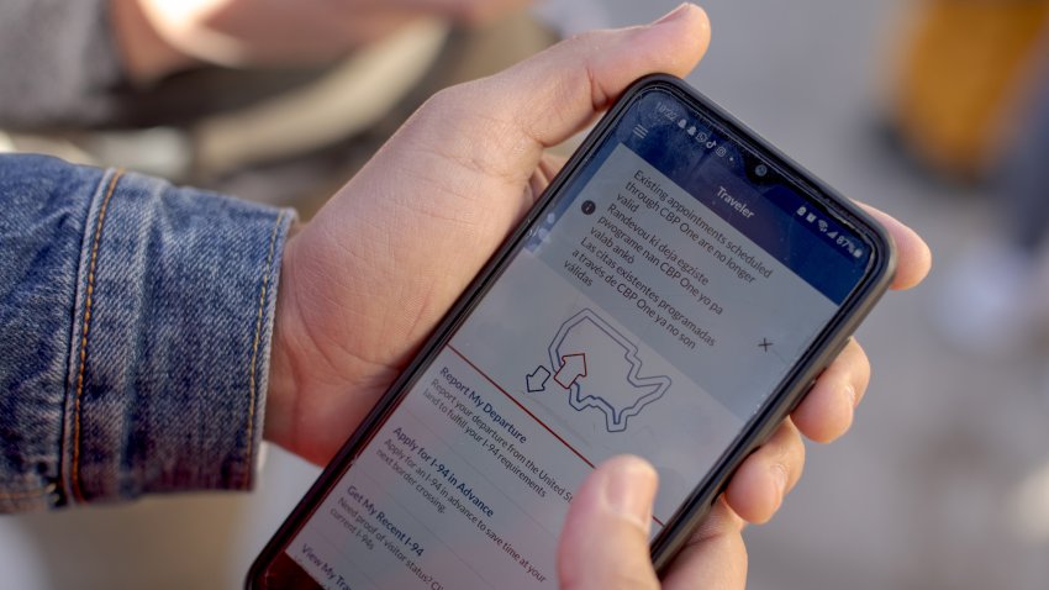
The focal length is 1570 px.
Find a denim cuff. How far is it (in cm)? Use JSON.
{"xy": [169, 340], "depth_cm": 38.7}
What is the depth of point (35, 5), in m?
0.462
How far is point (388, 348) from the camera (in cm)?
39.9
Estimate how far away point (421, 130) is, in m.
0.393
